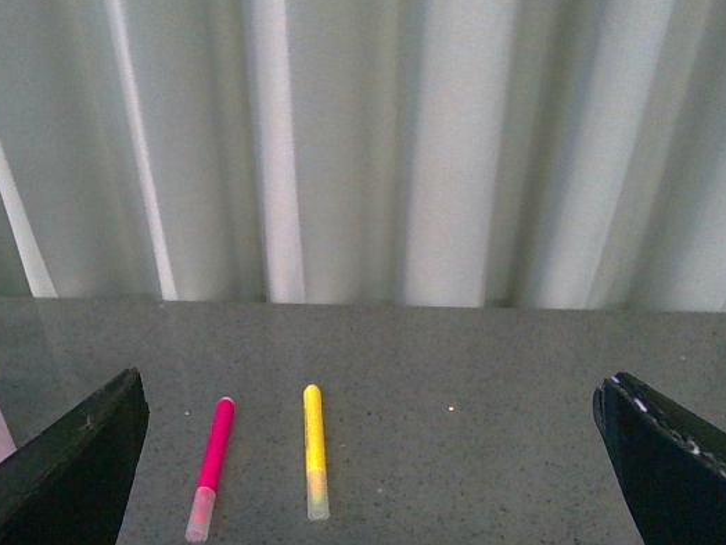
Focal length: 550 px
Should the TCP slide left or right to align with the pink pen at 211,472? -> left
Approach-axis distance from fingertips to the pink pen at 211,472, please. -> about 0.214 meters
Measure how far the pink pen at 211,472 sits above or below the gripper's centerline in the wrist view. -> down 0.285 meters
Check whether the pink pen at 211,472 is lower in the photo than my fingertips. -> yes
